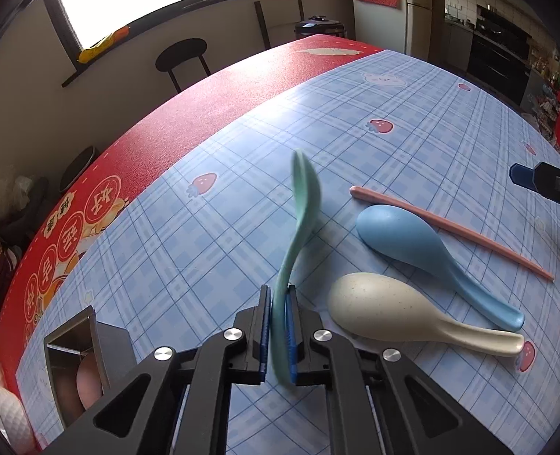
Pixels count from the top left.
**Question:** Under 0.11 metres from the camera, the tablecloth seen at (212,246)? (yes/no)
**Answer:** No

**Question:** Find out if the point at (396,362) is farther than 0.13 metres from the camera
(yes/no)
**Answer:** No

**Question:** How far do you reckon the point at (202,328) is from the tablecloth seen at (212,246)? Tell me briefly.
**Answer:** Straight line: 0.058 metres.

